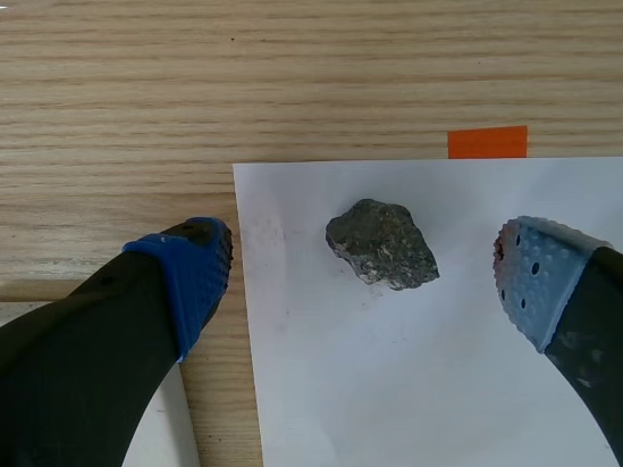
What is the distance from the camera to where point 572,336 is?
0.091 m

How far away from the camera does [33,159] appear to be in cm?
12.5

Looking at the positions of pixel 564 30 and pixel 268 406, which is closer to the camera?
pixel 564 30

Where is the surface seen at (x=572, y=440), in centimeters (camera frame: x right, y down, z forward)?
(9.0, 7.1, 14.9)

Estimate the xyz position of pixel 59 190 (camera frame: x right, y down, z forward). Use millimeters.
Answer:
(-72, -12, 128)

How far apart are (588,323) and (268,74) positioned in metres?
0.091

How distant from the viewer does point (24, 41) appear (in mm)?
114

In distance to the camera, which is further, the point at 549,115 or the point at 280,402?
the point at 280,402

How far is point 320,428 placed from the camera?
15.3cm

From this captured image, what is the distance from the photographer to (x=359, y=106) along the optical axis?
0.114 metres

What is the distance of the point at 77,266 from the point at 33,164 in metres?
0.032

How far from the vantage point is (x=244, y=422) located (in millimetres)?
155

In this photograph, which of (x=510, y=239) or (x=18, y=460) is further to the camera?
(x=510, y=239)

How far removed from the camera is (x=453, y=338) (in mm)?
137

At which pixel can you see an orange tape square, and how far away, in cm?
(487, 142), 11.4 cm

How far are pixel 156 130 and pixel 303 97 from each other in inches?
1.59

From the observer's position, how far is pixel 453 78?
0.359 ft

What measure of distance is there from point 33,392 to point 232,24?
88 mm
